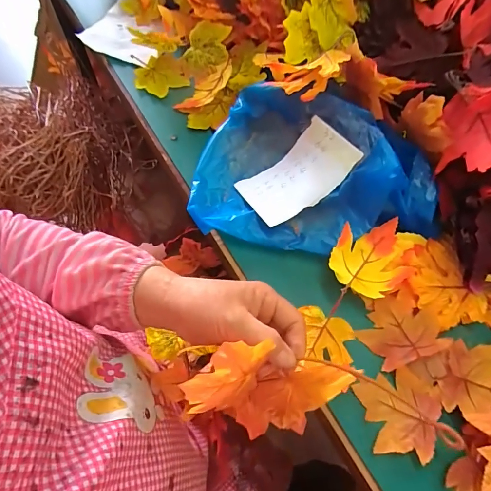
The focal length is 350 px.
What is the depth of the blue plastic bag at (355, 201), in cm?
42.1
